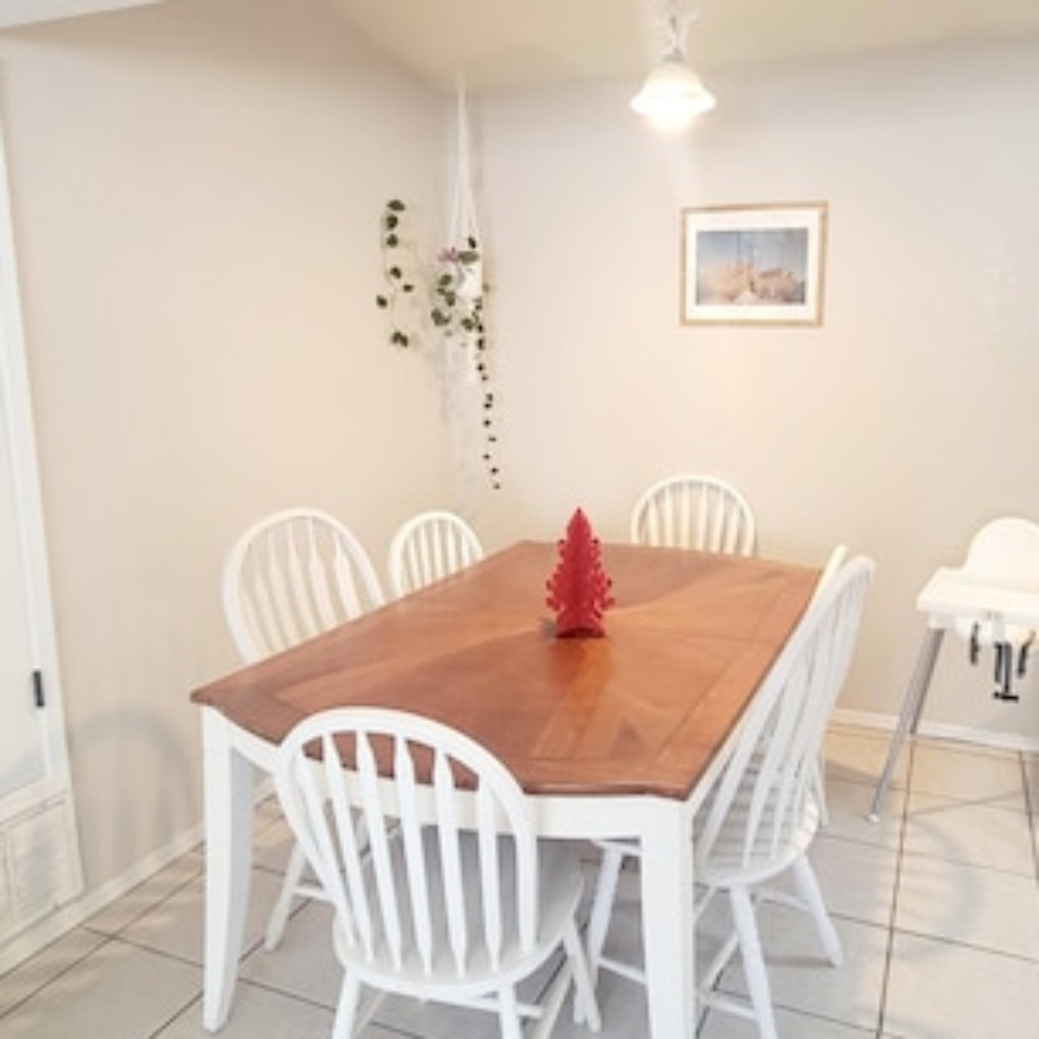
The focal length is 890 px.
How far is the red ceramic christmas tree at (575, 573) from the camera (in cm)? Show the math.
Edges: (578, 507), (578, 638)
Physical size ≈ 29.1 cm
Size in pixels = 638 − 507 = 131 px
Distance from the camera = focal length × physical size ÷ size in pixels = 890 × 29.1 ÷ 131 = 197.7 cm
